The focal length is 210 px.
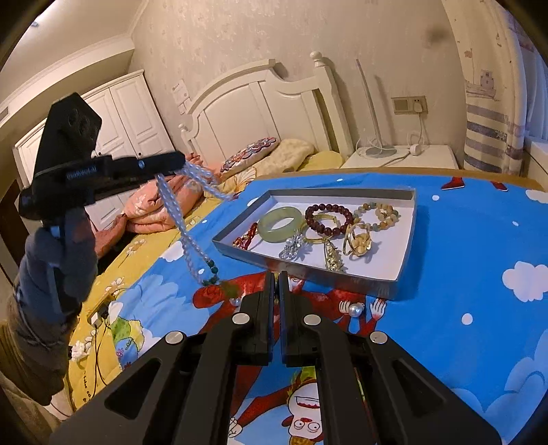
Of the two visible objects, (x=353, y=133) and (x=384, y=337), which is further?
(x=353, y=133)

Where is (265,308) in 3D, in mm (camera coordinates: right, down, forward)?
(-5, 37, 89)

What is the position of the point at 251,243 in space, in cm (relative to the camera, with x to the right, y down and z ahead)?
(-4.1, 2.9, 35.3)

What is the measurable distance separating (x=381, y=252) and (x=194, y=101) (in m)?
1.76

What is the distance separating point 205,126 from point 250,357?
1.85 metres

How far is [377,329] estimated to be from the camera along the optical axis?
0.16 meters

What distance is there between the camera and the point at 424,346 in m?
0.12

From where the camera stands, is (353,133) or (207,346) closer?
(207,346)

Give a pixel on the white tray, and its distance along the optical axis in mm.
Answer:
[406,250], 185 mm

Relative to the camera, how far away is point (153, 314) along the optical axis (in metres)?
0.28

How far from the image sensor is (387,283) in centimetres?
16.8

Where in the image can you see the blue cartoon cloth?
[462, 274]

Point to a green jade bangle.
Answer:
(279,224)

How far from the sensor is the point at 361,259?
0.781 ft

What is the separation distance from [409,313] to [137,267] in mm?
1065

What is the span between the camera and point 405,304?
0.17 metres

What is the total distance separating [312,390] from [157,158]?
239 mm

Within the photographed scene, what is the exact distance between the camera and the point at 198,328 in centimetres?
23.8

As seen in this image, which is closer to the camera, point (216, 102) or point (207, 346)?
point (207, 346)

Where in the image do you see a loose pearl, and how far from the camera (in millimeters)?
[355,310], 180 millimeters

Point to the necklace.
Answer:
(182,223)

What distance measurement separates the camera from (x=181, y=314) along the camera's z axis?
0.27 metres

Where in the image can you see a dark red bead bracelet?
(327, 219)
